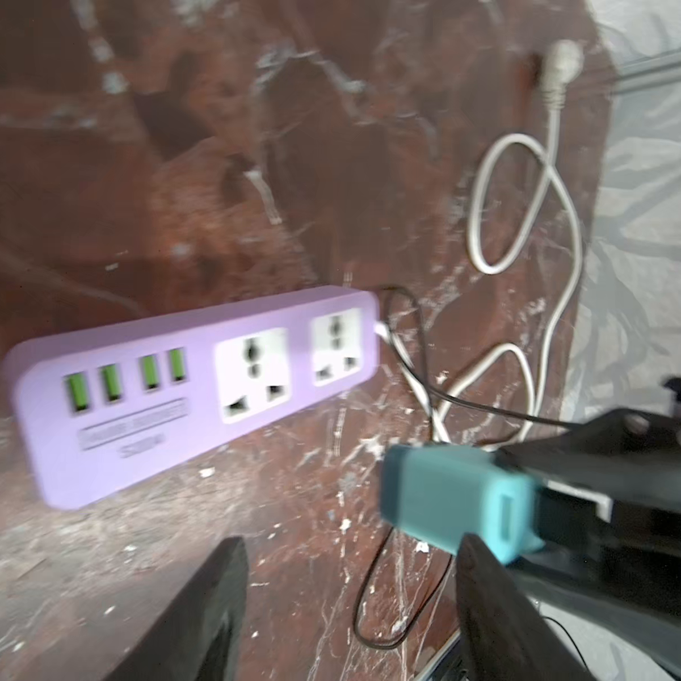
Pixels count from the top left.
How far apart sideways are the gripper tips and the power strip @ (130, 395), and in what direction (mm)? Left by 77 millimeters.
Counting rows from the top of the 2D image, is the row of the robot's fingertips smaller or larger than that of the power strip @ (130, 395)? Larger.
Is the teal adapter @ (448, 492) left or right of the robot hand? Right.
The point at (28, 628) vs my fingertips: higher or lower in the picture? Lower.
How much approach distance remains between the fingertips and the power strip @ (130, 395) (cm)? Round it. 5 centimeters.
